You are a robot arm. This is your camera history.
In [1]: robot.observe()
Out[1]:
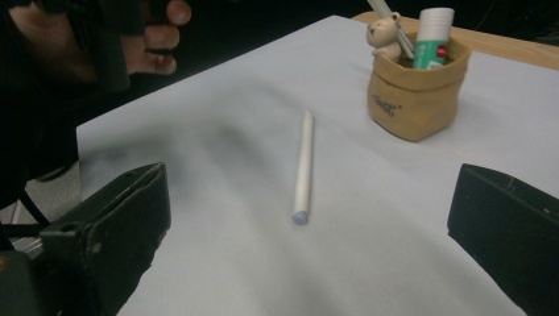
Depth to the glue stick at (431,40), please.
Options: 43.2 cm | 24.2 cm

24.2 cm

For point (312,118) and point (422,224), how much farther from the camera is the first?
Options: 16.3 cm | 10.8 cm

10.8 cm

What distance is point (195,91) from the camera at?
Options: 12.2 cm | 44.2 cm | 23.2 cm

44.2 cm

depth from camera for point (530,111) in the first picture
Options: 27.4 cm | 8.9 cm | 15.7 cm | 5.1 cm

27.4 cm

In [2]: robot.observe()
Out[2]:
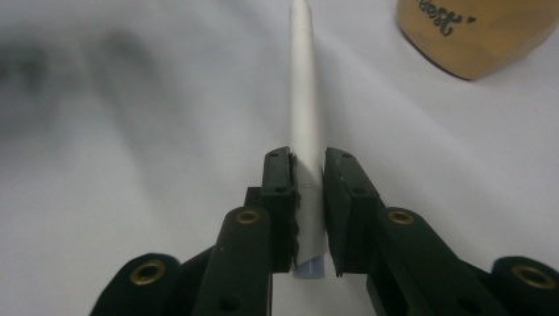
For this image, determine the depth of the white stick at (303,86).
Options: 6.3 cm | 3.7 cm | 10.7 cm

10.7 cm

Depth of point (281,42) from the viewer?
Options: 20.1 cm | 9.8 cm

20.1 cm

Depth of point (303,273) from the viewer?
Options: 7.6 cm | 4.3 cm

7.6 cm

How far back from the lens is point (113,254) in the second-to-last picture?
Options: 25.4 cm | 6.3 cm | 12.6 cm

6.3 cm

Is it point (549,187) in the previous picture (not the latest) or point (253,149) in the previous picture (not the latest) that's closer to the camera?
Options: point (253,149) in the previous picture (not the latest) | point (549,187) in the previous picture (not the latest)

point (549,187) in the previous picture (not the latest)

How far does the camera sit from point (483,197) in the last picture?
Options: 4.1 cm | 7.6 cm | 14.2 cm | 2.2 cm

14.2 cm

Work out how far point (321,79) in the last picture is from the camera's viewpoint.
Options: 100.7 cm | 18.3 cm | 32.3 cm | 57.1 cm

18.3 cm

